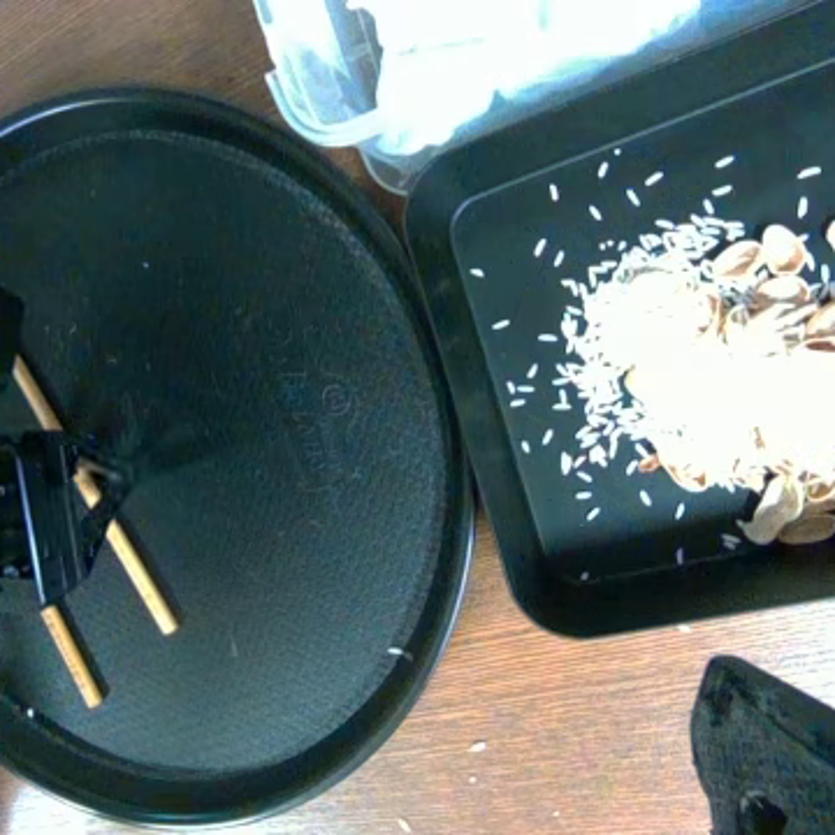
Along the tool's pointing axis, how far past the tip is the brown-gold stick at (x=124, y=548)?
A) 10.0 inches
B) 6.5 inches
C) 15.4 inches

A

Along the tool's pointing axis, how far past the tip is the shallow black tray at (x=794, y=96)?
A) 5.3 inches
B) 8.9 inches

B

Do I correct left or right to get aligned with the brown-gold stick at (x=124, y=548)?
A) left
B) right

A

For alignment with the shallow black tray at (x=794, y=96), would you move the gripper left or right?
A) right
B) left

A

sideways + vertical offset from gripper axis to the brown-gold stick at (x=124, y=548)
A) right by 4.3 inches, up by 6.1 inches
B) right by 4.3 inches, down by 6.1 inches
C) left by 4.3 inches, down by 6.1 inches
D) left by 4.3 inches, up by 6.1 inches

C

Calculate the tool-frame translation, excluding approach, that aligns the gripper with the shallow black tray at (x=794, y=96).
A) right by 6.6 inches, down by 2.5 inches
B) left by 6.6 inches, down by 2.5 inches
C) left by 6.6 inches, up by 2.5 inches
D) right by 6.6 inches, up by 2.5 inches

D

